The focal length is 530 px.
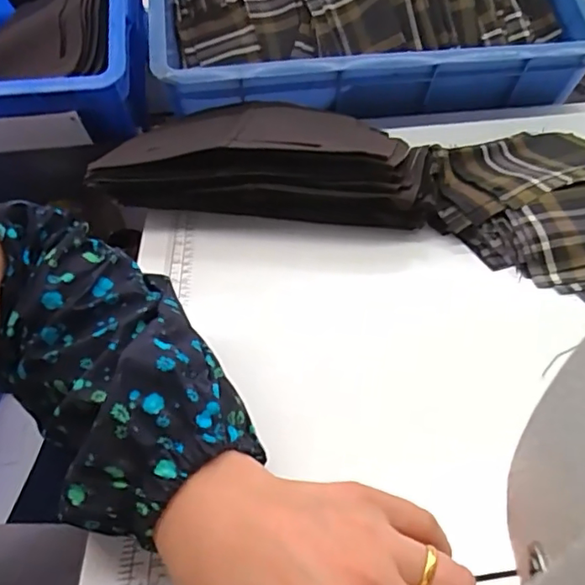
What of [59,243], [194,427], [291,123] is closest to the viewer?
[194,427]

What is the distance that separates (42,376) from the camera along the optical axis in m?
0.30

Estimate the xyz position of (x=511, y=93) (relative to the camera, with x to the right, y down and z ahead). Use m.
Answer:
(0.277, -0.252, 0.653)

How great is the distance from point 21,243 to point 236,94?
34.4cm

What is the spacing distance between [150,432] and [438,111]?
56.2 cm

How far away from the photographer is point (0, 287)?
317mm

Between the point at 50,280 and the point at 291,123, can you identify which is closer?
the point at 50,280

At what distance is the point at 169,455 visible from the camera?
0.25 m

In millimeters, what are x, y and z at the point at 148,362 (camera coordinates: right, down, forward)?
(-68, 33, 259)

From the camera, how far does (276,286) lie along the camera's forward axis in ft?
1.47

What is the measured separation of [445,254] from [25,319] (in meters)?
0.32

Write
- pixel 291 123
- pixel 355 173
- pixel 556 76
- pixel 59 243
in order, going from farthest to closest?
pixel 556 76, pixel 291 123, pixel 355 173, pixel 59 243

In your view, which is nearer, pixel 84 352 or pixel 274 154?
pixel 84 352

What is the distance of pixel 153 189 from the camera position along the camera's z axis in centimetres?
47.0

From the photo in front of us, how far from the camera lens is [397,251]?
45.3 cm

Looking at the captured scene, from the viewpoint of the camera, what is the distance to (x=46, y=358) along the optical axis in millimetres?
297

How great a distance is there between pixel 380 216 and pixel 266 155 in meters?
0.11

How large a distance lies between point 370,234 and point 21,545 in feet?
1.21

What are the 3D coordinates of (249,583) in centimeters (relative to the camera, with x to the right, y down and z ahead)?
(-1.6, 11.3, 21.0)

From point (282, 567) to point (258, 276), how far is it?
0.27m

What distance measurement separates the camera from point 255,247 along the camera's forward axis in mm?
465

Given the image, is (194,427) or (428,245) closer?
(194,427)

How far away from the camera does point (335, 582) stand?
0.20 m
